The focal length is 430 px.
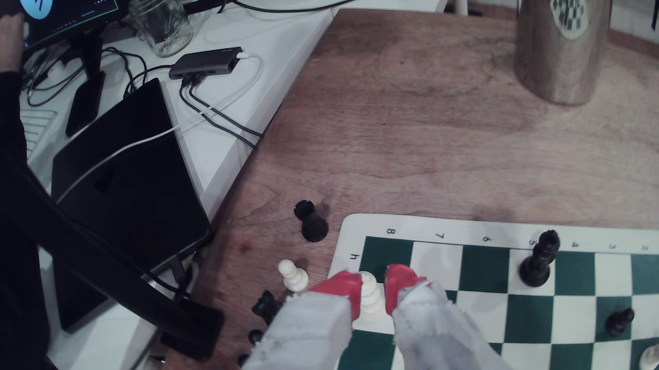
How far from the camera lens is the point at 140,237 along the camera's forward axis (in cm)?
36.5

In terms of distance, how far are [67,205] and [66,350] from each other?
192 mm

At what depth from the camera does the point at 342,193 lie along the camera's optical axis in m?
0.36

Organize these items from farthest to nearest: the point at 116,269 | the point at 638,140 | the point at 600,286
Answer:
the point at 638,140 → the point at 600,286 → the point at 116,269

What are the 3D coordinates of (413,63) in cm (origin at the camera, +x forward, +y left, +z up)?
(43.4, -7.2, 14.1)

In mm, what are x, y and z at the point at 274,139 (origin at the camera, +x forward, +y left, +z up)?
(408, 70, 53)

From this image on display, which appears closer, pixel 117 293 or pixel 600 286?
pixel 117 293

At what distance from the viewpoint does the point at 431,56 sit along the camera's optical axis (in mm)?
435

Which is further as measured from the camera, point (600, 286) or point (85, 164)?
point (85, 164)

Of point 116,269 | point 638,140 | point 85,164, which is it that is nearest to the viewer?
point 116,269

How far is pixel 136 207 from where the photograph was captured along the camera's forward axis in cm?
38.8

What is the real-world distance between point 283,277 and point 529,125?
0.844 ft

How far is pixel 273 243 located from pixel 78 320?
234 mm

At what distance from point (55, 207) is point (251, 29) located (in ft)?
1.52

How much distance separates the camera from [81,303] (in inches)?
13.34

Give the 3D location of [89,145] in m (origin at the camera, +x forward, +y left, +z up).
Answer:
(0.482, 0.357, 0.068)

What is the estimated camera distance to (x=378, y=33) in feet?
1.56

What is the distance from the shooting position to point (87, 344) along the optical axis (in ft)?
1.06

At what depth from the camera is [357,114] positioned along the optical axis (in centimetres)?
40.5

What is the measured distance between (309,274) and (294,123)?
0.539 ft

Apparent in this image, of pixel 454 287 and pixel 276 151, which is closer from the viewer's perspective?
pixel 454 287

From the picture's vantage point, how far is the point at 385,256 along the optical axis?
0.32 m

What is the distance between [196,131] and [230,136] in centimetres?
5.0
